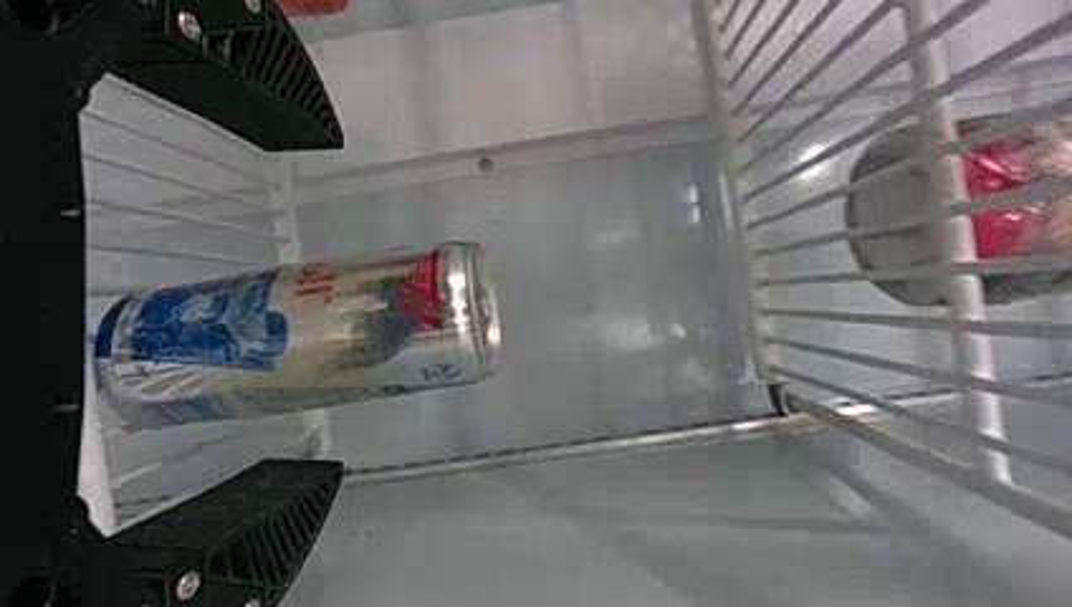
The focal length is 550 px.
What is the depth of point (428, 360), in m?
0.184
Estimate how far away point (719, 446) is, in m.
0.299
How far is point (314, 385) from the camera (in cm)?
18.6
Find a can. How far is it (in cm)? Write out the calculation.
Location: (307, 335)
Edges: (96, 370), (495, 306)
Apparent size = sqrt((495 - 96)**2 + (370 - 306)**2) = 404 px
Actual size ~ 13.7 cm
Distance from the camera = focal length * actual size / apparent size = 550 * 13.7 / 404 = 18.7 cm
